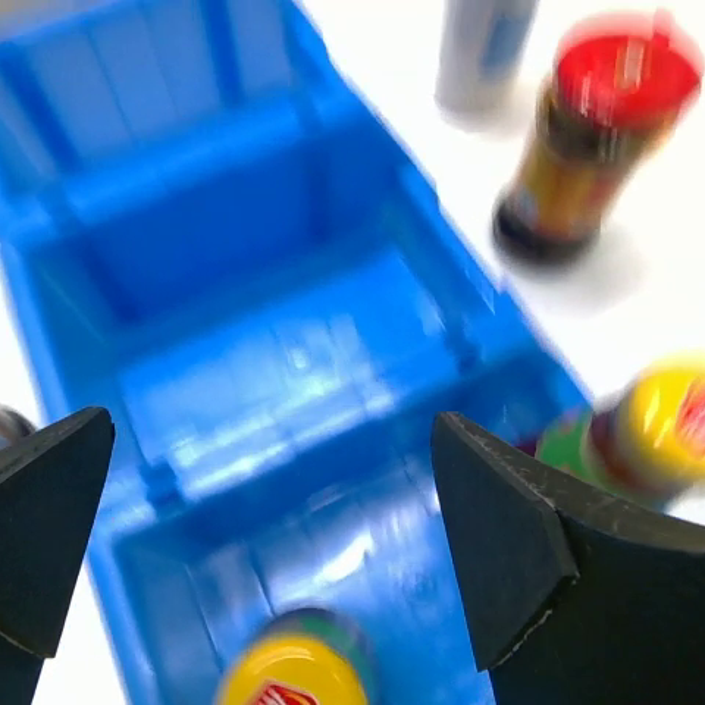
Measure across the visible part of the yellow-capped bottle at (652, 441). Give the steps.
Real span ≈ 3.2 cm
Edge pixels: (633, 383), (671, 498)
Span in pixels = √((671 - 633)² + (498 - 383)²) = 121 px
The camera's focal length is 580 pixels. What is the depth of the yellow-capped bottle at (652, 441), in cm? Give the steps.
Depth = focal length × real span / span in pixels = 580 × 3.2 / 121 = 15.3 cm
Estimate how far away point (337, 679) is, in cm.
12.7
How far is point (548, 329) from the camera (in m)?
0.366
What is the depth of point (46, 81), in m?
0.371
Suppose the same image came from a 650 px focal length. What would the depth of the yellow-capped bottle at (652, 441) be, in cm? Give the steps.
Depth = focal length × real span / span in pixels = 650 × 3.2 / 121 = 17.2 cm
